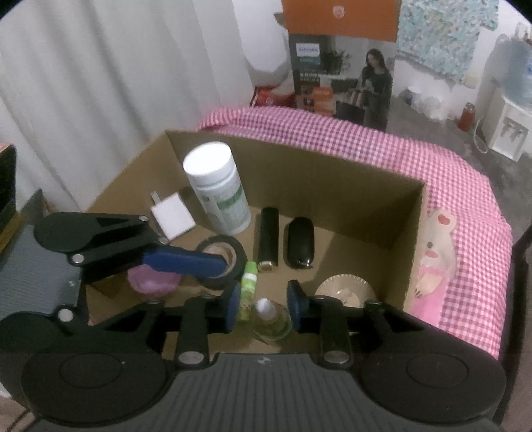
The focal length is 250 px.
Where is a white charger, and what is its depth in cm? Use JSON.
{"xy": [171, 219], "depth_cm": 29.2}
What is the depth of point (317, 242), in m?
0.283
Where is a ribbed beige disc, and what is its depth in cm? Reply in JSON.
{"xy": [346, 291], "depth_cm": 20.0}
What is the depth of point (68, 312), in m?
0.083
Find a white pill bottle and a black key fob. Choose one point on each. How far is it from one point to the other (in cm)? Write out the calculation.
White pill bottle: at (218, 189), depth ≈ 24.3 cm
Black key fob: at (299, 244), depth ≈ 27.0 cm
Difference across the image ≈ 10.1 cm
Depth difference = 27.0 - 24.3 = 2.7 cm
Distance = √(difference across the image² + depth difference²) = √(10.1² + 2.7²) = 10.5 cm
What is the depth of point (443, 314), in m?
0.201
